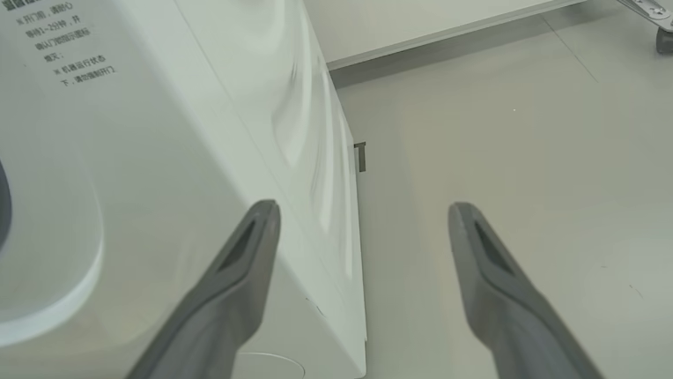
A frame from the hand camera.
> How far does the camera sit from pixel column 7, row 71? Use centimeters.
Roughly 21.5 cm.
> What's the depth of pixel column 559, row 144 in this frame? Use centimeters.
About 62.4 cm from the camera.
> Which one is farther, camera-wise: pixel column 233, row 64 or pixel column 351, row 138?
It would be pixel column 351, row 138.
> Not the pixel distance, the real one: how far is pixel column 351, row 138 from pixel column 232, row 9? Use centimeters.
Close to 47.8 cm.
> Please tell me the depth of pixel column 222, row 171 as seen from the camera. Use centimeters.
Somewhere near 24.8 cm.
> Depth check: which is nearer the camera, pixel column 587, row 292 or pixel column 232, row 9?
Pixel column 232, row 9 is nearer.
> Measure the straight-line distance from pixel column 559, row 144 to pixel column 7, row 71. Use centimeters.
Straight line: 63.8 cm.
